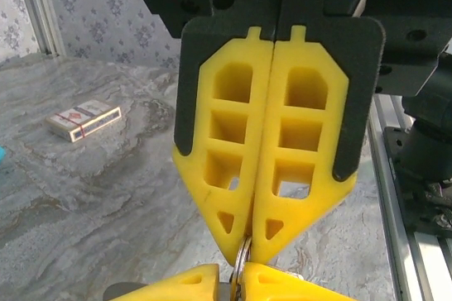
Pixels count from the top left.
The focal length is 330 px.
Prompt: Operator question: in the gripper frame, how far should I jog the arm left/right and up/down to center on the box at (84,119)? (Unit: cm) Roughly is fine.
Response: 20 to the left, then 7 down

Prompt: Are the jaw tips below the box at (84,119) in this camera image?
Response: yes

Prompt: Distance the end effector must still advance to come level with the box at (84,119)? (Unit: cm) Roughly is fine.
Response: 36

